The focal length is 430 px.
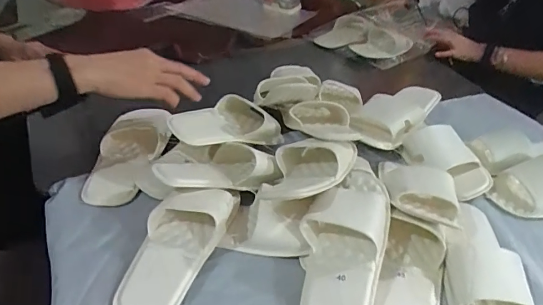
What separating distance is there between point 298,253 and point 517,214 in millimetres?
381

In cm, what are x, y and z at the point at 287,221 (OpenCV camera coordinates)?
(2.1, 9.3, 57.1)

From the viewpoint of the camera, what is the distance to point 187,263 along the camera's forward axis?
53.1 centimetres

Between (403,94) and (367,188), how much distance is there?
0.383 meters

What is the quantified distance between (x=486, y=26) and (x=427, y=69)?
0.344 m

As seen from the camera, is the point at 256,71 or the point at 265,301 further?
the point at 256,71

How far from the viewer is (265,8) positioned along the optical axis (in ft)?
4.363

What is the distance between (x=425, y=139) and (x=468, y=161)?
7.8cm

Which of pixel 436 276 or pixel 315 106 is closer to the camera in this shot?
pixel 436 276

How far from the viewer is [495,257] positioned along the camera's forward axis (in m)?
0.558

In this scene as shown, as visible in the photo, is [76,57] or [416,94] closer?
[76,57]

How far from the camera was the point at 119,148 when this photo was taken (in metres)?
0.721

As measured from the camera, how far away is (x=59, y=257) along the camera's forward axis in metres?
0.543

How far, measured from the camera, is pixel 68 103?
0.627 m

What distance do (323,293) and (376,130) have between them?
38.7 cm

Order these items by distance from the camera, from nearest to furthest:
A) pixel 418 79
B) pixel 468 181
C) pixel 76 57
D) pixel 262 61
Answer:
pixel 76 57
pixel 468 181
pixel 262 61
pixel 418 79

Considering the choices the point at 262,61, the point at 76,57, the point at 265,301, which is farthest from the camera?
the point at 262,61

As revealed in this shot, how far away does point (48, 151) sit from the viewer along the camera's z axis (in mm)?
783

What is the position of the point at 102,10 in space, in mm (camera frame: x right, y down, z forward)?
(-458, -387, 1159)

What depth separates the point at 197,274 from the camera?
0.530 meters

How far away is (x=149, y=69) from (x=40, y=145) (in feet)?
0.957

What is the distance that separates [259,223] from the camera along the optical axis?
0.577m

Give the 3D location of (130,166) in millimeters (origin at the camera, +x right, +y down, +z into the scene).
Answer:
(-229, 23, 692)
